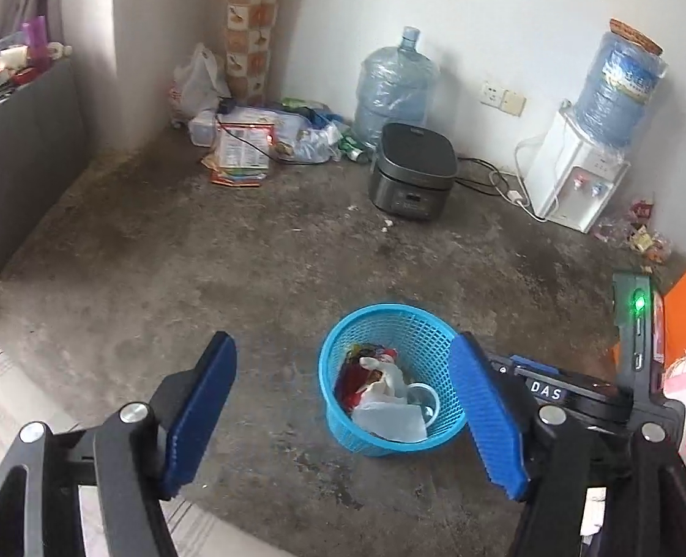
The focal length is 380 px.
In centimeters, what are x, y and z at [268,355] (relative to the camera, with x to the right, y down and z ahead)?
(-15.4, 16.1, 76.1)

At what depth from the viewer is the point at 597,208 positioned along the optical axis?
3.901 ft

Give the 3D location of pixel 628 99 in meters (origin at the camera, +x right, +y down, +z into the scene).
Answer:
(0.937, -0.555, 0.857)

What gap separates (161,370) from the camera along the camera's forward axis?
0.69 metres

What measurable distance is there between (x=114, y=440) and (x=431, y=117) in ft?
4.95

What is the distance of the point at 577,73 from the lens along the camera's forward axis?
1046 mm

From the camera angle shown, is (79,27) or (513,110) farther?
(513,110)

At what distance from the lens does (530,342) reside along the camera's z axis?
0.90 meters

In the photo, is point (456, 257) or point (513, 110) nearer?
point (456, 257)

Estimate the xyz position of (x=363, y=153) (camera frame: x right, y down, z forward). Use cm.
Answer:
(7.0, -42.7, 124.4)

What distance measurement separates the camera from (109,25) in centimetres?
75.4

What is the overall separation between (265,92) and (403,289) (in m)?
1.04

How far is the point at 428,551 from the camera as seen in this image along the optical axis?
54.7cm

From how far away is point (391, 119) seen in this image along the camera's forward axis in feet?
3.83

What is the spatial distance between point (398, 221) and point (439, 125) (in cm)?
55.8

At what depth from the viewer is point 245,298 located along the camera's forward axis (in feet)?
2.75

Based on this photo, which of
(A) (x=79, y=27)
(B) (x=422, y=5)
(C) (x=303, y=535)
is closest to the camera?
(C) (x=303, y=535)

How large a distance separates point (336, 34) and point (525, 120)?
0.80 m

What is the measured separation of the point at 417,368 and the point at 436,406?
3.24 inches

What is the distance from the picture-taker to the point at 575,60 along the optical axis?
1015mm

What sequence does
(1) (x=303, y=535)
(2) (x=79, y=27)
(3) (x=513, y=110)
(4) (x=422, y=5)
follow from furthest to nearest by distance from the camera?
(3) (x=513, y=110) → (4) (x=422, y=5) → (2) (x=79, y=27) → (1) (x=303, y=535)

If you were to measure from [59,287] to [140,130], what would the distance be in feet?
2.11
